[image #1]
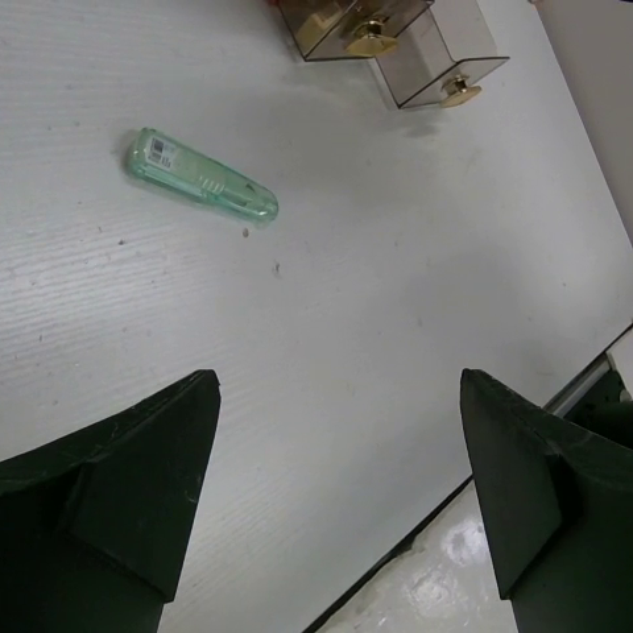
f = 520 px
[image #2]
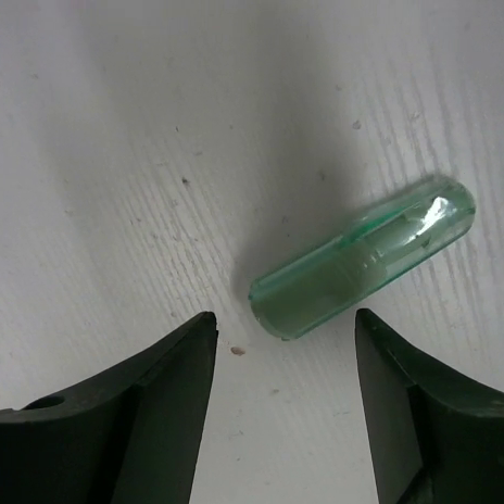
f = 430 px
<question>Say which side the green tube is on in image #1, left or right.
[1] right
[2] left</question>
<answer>2</answer>
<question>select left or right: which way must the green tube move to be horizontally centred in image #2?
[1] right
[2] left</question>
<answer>2</answer>
